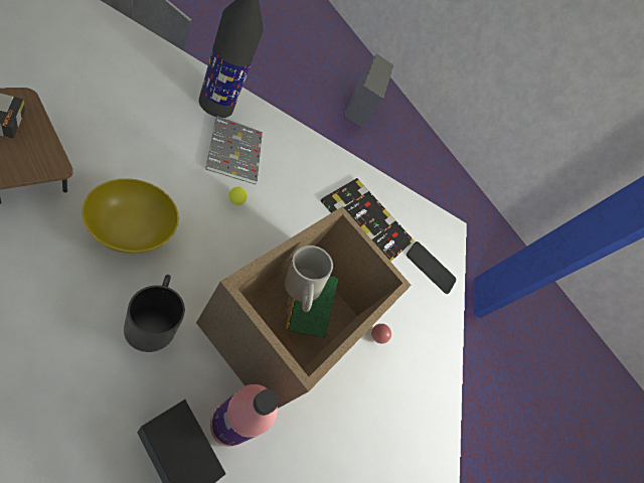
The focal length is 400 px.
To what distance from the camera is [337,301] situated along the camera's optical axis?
861 millimetres

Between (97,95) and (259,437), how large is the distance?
0.772 m

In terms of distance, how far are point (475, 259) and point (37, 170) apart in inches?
101.12

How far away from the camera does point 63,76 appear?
84.5 cm

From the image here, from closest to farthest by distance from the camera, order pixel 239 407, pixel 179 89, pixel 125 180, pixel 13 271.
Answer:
pixel 239 407, pixel 13 271, pixel 125 180, pixel 179 89

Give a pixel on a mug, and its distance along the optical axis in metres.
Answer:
[310,268], 0.734 metres

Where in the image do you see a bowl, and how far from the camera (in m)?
[130,215], 0.746 m

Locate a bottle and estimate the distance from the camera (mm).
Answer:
(244,416), 528 mm

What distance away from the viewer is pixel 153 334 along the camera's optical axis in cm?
58.3

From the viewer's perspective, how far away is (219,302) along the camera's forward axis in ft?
1.993

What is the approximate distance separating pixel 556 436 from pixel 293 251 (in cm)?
228.1

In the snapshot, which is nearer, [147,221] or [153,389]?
[153,389]

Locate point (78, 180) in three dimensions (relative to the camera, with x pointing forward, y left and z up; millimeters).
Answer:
(741, 452, 113)

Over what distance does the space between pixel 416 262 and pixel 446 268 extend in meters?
0.103

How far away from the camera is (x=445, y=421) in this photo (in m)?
0.831

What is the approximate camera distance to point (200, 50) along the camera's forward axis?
253.9 cm

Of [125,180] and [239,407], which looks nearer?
[239,407]

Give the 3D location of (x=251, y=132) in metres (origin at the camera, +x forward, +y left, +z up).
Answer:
(0.999, 0.178, 0.274)

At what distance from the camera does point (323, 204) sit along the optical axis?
1000mm

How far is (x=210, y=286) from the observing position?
751 millimetres

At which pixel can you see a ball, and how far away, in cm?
(381, 333), 82.6 cm
